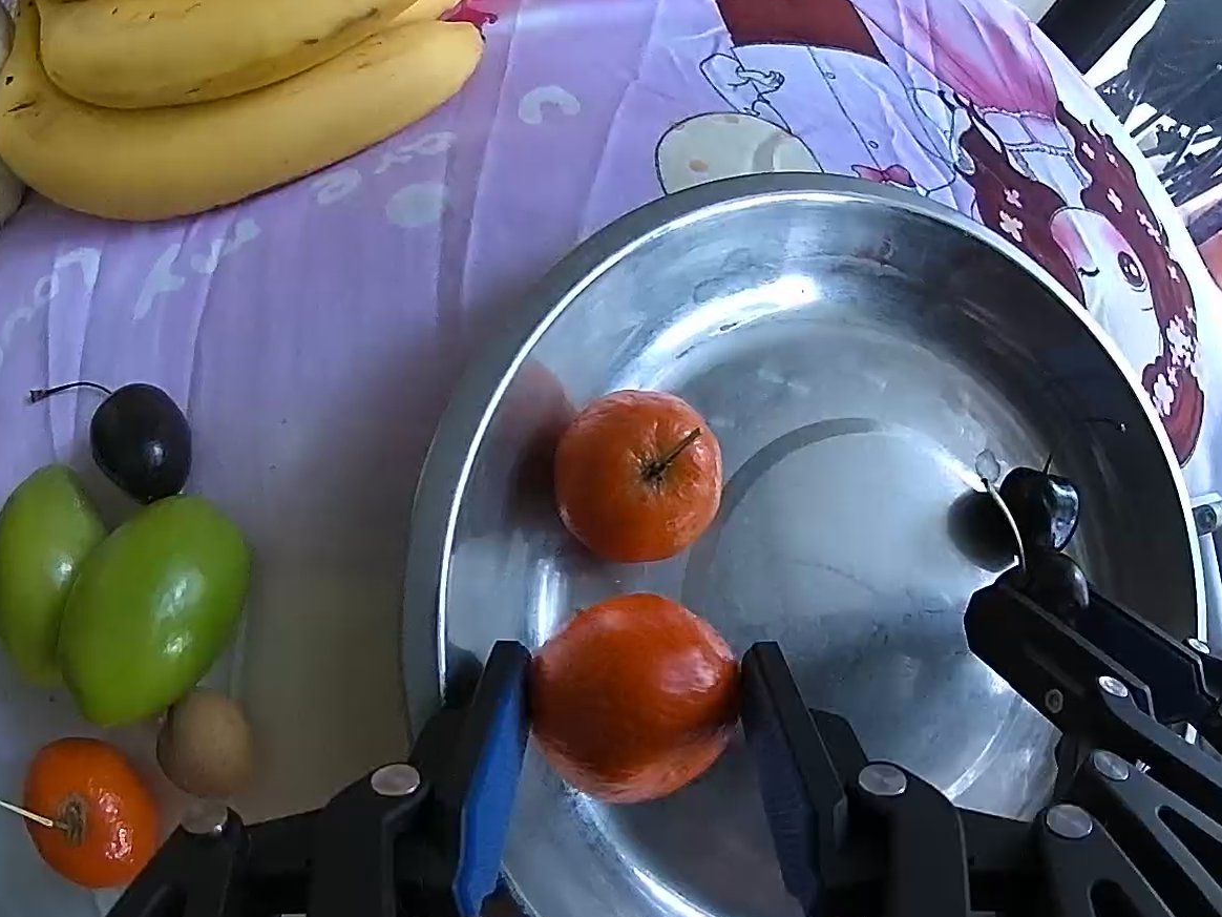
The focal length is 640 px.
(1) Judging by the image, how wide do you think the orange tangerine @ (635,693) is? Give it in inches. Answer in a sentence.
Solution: A gripper closing on the orange tangerine @ (635,693) needs an opening of about 1.5 inches.
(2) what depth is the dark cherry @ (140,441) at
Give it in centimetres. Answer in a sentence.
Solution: The estimated depth of the dark cherry @ (140,441) from the camera is 11.4 centimetres.
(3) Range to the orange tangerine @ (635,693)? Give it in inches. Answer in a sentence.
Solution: Measured from the camera, the orange tangerine @ (635,693) is 4.0 inches away.
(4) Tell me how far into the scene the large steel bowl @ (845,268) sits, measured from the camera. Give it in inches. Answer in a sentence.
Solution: The depth of the large steel bowl @ (845,268) is 6.7 inches.
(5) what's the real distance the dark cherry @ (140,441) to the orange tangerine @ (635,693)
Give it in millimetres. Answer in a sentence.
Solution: The orange tangerine @ (635,693) lies at a distance from the dark cherry @ (140,441) of about 121 millimetres.
